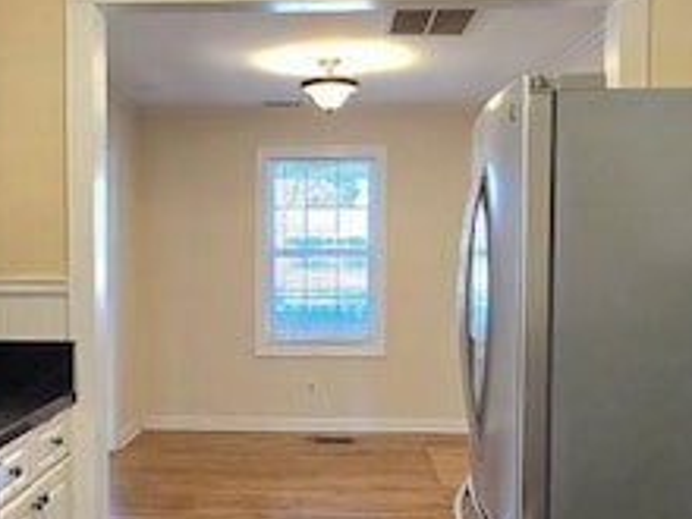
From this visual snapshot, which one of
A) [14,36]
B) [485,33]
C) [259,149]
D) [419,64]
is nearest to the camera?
[14,36]

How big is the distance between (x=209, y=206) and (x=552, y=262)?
5002 millimetres

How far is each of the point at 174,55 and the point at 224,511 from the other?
2.31 meters

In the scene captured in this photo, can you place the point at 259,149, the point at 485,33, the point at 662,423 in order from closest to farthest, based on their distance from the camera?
the point at 662,423 < the point at 485,33 < the point at 259,149

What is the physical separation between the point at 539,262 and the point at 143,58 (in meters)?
3.40

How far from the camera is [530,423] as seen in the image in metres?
1.69

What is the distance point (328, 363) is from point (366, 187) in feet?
4.31

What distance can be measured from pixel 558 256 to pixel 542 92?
308 mm

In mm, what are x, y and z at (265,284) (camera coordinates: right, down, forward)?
(-597, 190, 6522)

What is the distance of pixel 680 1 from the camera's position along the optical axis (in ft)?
8.90

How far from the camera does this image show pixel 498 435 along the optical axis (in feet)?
6.10

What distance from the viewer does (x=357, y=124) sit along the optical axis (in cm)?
648

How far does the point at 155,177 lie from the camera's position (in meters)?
6.47

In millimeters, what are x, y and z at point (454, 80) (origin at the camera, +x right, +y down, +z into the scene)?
(624, -1042, 5323)

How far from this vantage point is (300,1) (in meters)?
2.75

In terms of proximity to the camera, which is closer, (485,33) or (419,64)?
(485,33)

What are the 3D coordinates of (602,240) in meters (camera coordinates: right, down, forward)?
(0.47, -0.03, 1.69)

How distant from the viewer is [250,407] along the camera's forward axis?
21.4 ft

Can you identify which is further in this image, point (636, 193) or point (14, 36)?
point (14, 36)

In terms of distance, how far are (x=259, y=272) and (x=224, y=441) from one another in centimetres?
126

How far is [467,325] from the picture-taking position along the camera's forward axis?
211 centimetres

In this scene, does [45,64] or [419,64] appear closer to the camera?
[45,64]

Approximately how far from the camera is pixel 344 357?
654 cm
